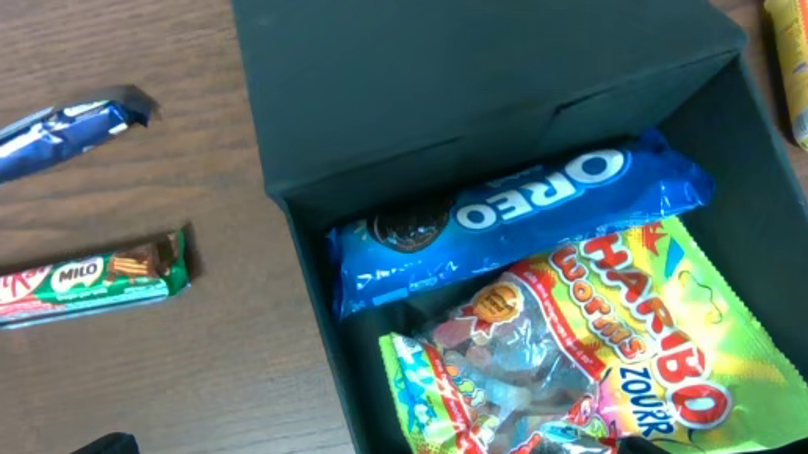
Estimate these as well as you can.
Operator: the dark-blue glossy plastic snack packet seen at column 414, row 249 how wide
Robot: 0.037 meters.
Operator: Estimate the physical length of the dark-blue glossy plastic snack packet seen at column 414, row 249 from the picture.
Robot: 0.172 meters.
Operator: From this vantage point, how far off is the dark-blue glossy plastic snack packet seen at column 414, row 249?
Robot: 0.232 meters.
